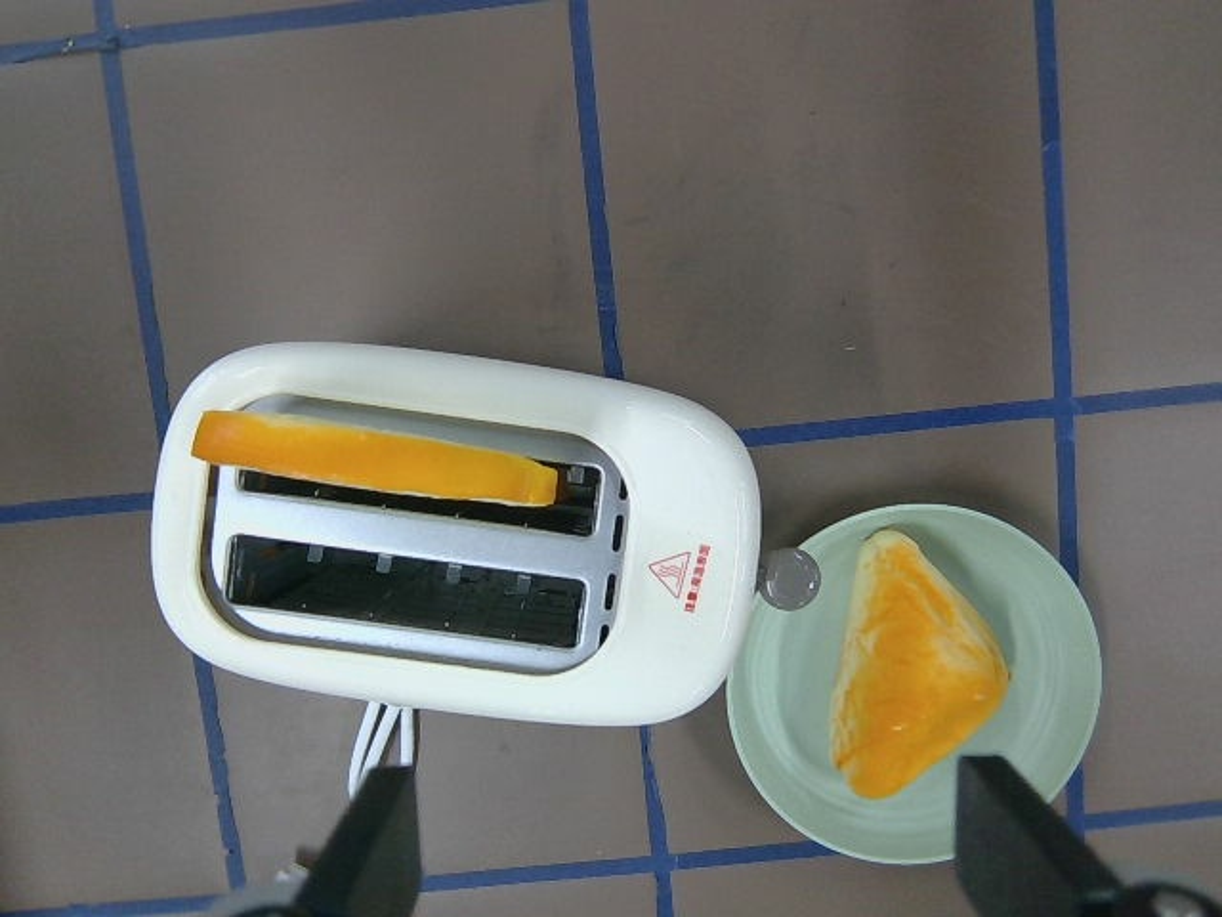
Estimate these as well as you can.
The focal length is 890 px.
**Knock the toaster at [596, 610] into the bread slice at [923, 679]: which way does the bread slice at [923, 679] go on camera, left or right?
A. left
B. right**
B

**If you stuck a marker halfway between the toaster at [596, 610] and the bread slice at [923, 679], which side of the marker would the bread slice at [923, 679] be on, left or right?
A. right
B. left**
A

